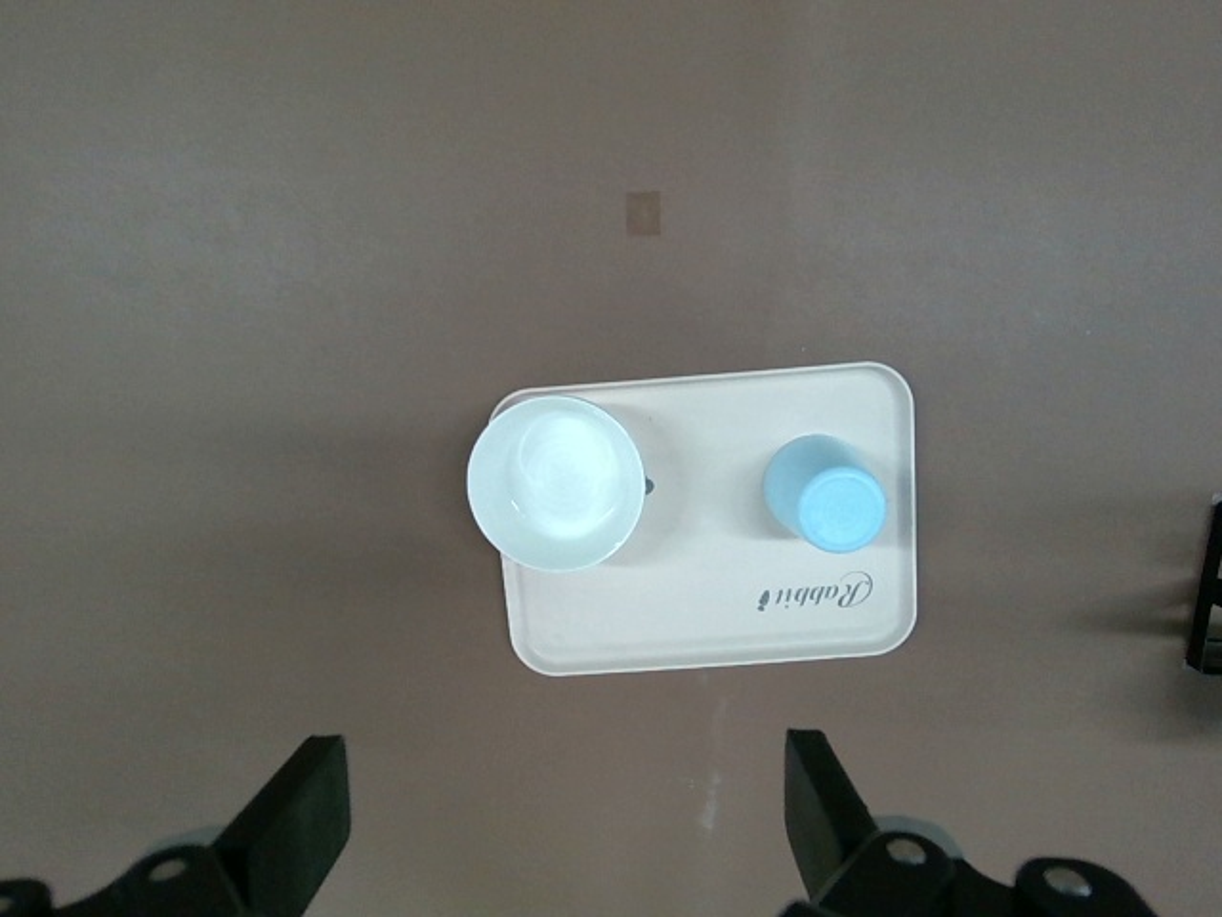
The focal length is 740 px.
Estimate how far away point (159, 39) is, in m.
0.505
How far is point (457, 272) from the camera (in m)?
0.525
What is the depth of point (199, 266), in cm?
53.0
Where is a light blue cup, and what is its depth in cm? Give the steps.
Position in the image: (821, 491)
Edge pixels: (785, 524), (864, 467)
Size in pixels = sqrt((864 - 785)^2 + (524 - 467)^2) = 97 px
Actual size ≈ 6.3 cm
Depth = focal length * actual size / size in pixels = 740 * 6.3 / 97 = 48.1 cm
